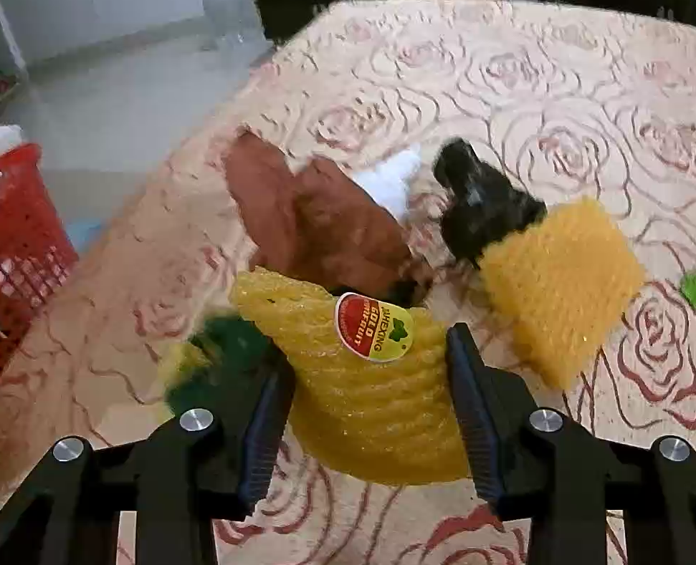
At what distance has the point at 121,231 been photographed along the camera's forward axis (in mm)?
296

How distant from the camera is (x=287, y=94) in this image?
0.387 m

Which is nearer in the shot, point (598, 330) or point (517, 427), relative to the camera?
point (517, 427)

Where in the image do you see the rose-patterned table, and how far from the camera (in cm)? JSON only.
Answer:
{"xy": [591, 82], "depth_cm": 32.7}

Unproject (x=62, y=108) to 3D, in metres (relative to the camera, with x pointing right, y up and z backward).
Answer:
(-1.470, 0.825, -1.771)

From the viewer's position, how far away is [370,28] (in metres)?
0.480

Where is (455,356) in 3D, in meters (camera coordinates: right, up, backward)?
(0.025, -0.018, -0.103)

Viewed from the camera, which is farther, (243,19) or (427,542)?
(243,19)

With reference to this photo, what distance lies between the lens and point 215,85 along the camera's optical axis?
1.446 metres

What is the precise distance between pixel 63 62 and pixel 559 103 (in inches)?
134.12

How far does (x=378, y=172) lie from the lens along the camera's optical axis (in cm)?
24.8

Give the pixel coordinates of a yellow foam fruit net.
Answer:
[376,390]

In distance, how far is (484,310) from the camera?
0.207 metres

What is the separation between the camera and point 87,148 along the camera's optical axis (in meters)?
1.367

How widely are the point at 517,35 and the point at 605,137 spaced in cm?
21.8

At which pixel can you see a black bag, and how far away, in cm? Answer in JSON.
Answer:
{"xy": [480, 204], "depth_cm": 20.1}

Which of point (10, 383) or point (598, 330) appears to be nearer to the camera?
point (598, 330)

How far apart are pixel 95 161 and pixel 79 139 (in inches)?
11.62

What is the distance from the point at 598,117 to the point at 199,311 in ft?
1.048

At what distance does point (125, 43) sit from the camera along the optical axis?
2162 millimetres
